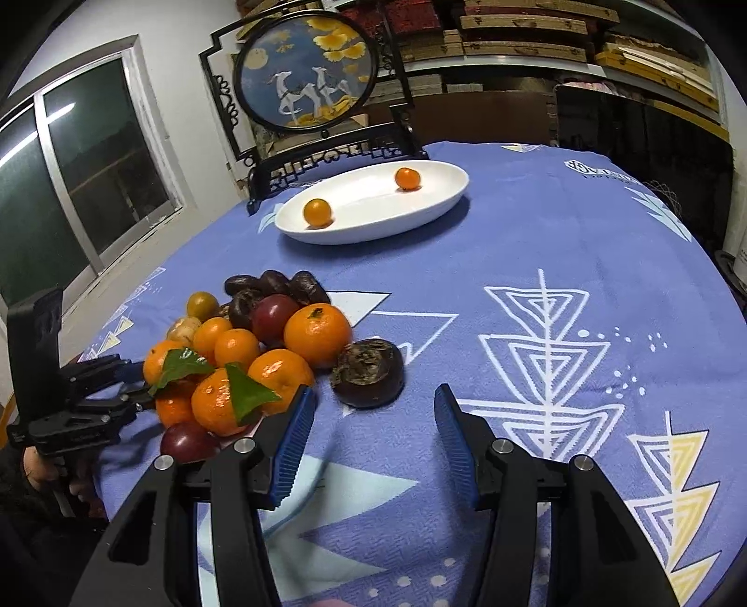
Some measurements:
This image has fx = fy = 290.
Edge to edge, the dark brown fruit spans 1.6 inches.
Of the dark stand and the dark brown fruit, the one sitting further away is the dark stand.
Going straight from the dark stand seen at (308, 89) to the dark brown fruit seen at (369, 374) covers 23.6 inches.
